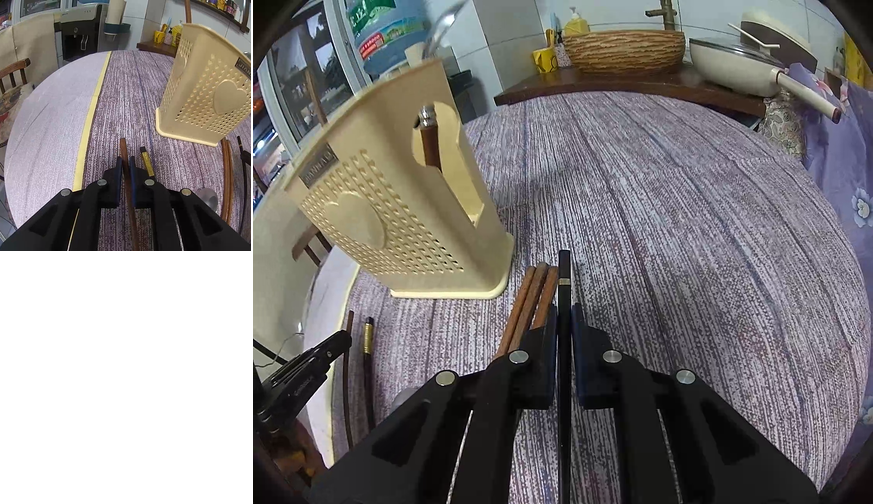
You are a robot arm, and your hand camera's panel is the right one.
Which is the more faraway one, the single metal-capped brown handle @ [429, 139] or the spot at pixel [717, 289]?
the spot at pixel [717, 289]
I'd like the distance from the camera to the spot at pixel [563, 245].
18.8cm
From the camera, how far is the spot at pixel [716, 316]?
12.7cm
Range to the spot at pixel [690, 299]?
13.8cm
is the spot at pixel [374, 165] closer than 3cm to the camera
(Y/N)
N
